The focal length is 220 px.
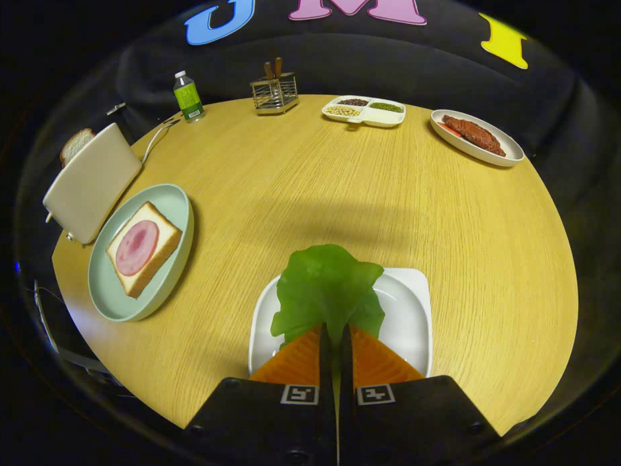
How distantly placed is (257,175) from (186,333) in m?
0.238

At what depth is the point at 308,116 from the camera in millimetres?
398

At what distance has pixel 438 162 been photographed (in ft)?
0.889

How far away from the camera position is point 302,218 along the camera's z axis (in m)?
0.232

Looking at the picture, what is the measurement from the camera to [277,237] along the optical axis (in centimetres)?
22.2

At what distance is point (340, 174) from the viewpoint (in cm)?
27.0

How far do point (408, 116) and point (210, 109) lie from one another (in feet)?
2.011

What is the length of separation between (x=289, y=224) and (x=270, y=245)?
34 mm

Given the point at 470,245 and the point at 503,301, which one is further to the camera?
the point at 470,245

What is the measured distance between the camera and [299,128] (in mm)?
364

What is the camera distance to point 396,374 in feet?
0.245

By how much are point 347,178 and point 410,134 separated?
193mm

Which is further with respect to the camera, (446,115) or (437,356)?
(446,115)

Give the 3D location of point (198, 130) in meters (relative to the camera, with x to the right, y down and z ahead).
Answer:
(-0.290, -0.294, 0.444)

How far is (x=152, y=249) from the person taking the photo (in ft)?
0.629

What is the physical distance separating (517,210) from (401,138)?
23.0cm

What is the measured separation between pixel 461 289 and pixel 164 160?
0.563 meters

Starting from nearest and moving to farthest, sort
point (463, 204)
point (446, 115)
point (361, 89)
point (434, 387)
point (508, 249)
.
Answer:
point (434, 387) < point (508, 249) < point (463, 204) < point (446, 115) < point (361, 89)

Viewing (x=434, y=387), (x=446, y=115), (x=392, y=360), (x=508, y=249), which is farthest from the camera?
(x=446, y=115)

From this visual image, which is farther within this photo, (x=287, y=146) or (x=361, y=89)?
(x=361, y=89)

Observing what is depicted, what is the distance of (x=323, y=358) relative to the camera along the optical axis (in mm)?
97

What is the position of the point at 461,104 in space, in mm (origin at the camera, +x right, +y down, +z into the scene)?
(400, -426, 397)

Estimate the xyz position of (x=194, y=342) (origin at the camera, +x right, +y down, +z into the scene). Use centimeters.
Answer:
(-11.5, 11.5, 16.2)
